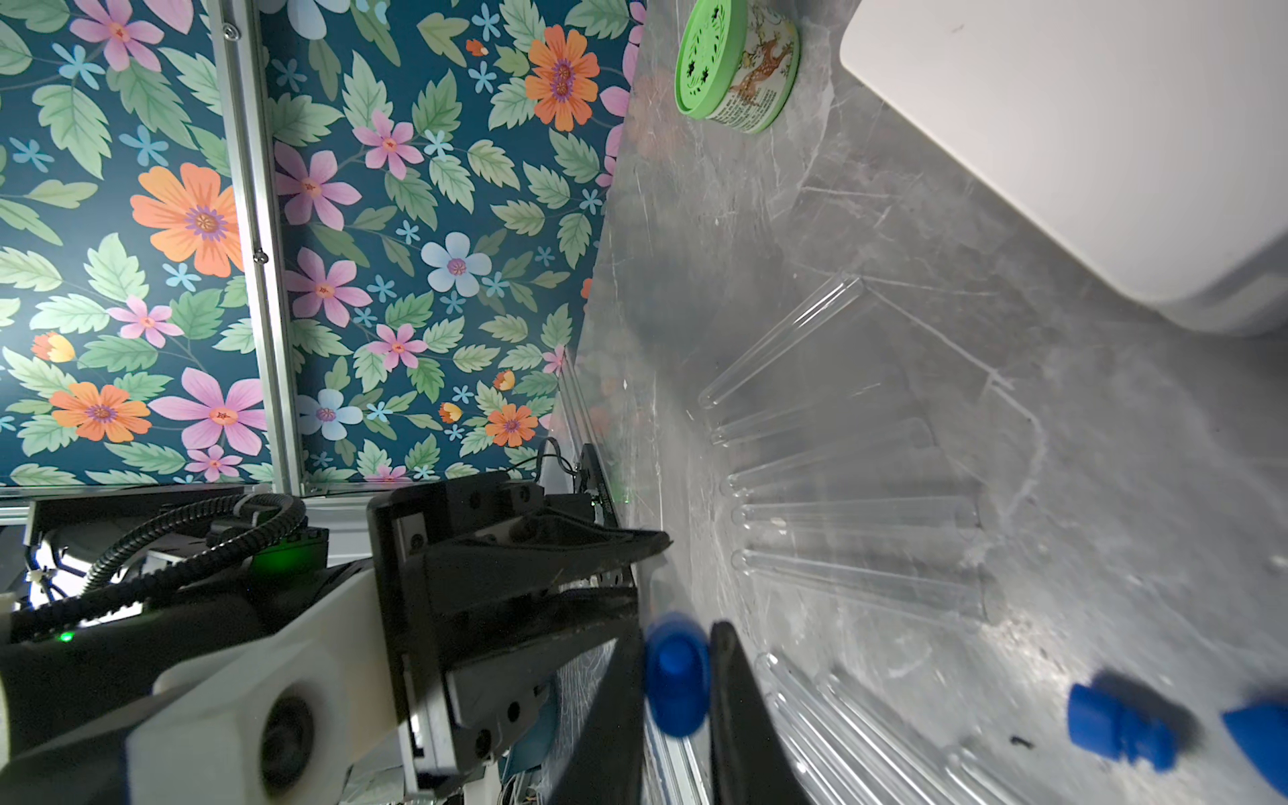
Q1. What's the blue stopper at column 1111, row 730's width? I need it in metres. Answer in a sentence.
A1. I'd estimate 0.014 metres.

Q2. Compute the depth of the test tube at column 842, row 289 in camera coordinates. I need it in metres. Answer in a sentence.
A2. The camera is 0.230 metres from the test tube at column 842, row 289.

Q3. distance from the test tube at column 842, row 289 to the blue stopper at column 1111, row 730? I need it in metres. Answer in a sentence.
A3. It comes to 0.175 metres.

